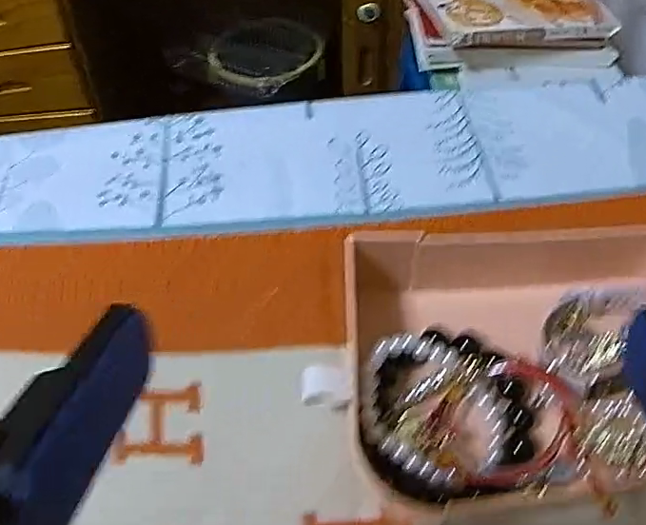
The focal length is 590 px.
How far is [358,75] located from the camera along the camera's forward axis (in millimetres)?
1017

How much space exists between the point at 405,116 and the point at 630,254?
0.607ft

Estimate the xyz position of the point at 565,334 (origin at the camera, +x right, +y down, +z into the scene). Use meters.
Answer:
(0.116, 0.039, 0.268)

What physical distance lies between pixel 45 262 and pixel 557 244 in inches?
11.46

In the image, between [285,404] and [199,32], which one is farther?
[199,32]

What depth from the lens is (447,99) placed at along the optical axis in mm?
403

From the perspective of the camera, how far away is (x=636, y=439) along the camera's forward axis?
0.783ft

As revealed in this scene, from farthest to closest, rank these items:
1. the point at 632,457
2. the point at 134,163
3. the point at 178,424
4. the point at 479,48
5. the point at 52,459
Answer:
the point at 479,48 > the point at 134,163 > the point at 178,424 > the point at 632,457 > the point at 52,459

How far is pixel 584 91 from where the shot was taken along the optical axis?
40.3 centimetres

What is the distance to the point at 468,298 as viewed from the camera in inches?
11.95

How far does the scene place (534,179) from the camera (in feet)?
1.163

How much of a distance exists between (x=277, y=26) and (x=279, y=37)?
47 mm

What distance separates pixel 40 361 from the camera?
0.293 meters

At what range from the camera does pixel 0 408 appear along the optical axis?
276 mm

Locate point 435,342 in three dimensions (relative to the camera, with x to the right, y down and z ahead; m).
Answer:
(0.052, 0.039, 0.273)

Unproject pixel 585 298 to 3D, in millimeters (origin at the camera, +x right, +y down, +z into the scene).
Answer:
(132, 22, 278)

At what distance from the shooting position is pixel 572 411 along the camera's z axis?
0.780ft

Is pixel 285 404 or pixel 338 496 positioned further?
pixel 285 404

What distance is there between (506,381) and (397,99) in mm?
227

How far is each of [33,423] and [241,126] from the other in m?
0.335

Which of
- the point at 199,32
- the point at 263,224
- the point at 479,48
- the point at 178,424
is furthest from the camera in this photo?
the point at 199,32

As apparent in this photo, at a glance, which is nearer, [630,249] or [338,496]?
[338,496]

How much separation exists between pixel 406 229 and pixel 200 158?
14.5 cm
